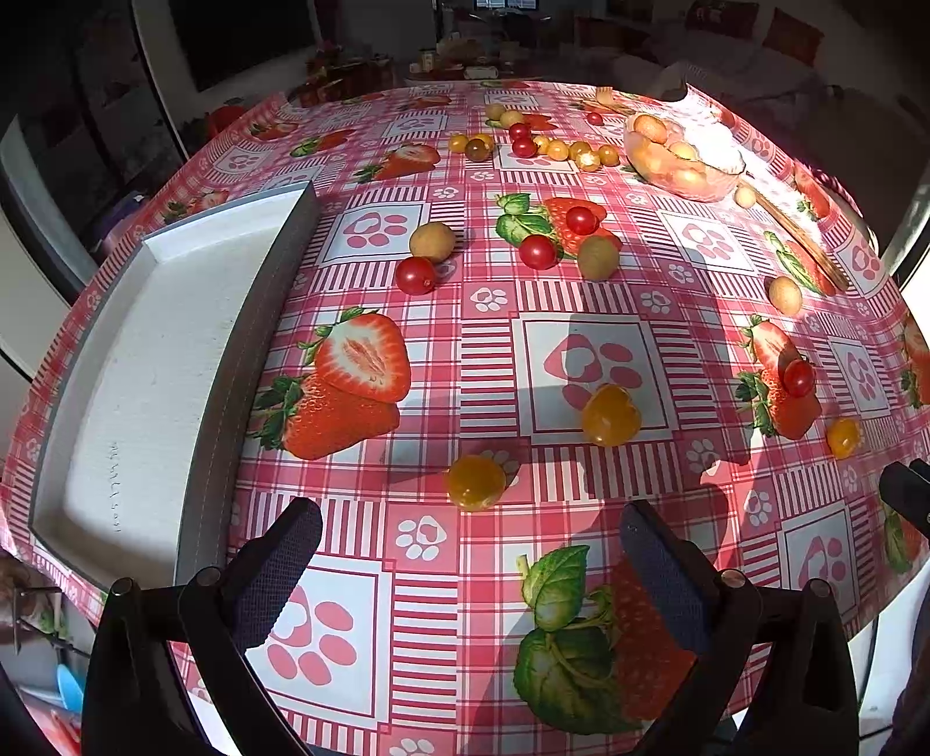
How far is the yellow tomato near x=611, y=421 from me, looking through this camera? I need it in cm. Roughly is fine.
13cm
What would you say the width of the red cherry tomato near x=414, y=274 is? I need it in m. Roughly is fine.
0.02m
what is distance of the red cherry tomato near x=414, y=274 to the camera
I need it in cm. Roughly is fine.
18cm
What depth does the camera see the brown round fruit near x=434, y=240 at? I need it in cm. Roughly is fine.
19cm
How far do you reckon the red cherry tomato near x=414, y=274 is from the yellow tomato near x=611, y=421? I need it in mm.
122mm
